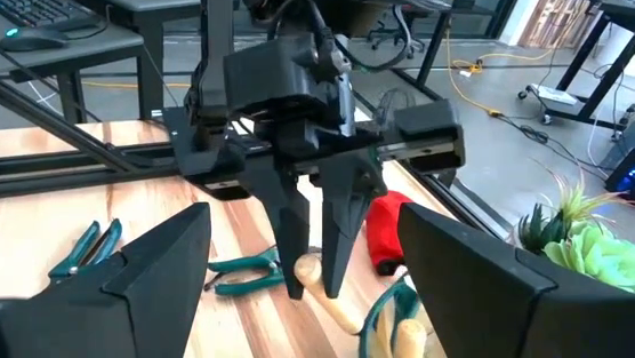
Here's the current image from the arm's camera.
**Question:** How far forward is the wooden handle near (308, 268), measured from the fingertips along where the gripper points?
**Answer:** ~77 mm

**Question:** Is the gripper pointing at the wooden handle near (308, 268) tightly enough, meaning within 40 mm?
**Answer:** no

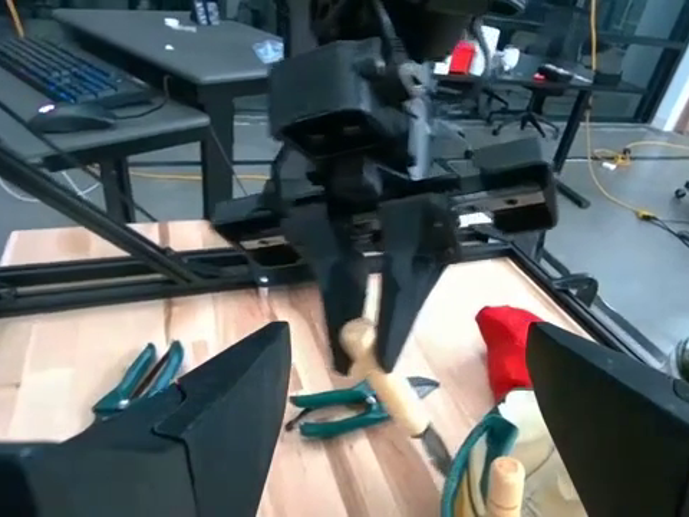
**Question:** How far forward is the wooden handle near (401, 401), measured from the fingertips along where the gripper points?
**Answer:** ~97 mm

